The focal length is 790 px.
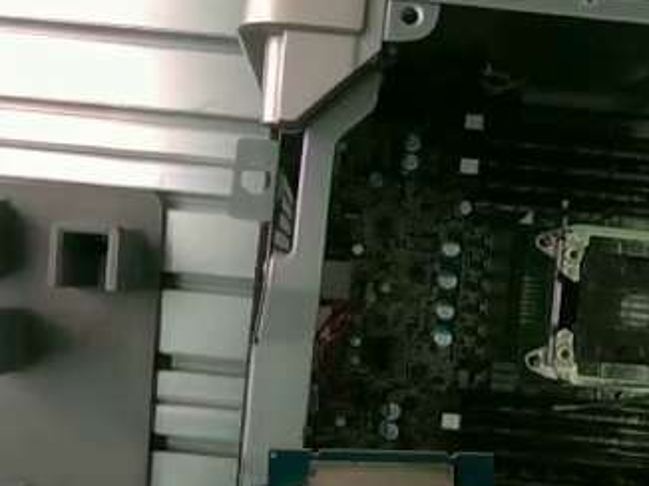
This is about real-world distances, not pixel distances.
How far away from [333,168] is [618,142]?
0.19m

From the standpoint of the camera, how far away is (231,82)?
395 millimetres

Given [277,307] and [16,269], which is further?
[16,269]

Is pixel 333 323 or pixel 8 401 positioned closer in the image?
pixel 333 323

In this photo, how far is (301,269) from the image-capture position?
234 mm

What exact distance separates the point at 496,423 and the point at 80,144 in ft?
0.80

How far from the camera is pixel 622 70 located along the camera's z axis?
28.9cm

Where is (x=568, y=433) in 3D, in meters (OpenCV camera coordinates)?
(0.114, 0.089, 0.364)

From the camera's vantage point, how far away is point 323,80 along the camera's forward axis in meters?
0.22

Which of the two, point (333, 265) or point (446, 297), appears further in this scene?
point (446, 297)

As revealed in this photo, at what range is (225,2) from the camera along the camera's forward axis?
39.7 cm

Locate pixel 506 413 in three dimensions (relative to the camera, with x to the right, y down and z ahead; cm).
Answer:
(8.5, 7.9, 36.5)

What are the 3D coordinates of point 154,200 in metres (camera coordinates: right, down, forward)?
(-0.083, -0.021, 0.387)

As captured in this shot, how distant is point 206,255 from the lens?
39.1 centimetres

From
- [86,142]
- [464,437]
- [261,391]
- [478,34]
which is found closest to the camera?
[261,391]

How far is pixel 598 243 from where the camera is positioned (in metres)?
0.37

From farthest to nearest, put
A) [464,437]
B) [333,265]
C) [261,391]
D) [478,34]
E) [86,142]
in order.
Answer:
[86,142]
[464,437]
[333,265]
[478,34]
[261,391]

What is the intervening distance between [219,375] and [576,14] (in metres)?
0.24

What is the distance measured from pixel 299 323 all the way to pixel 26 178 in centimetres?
22.8

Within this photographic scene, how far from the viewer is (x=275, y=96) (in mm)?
231

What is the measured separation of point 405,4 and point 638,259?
202 mm

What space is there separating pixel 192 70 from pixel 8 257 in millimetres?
128

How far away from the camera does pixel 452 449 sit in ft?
1.18
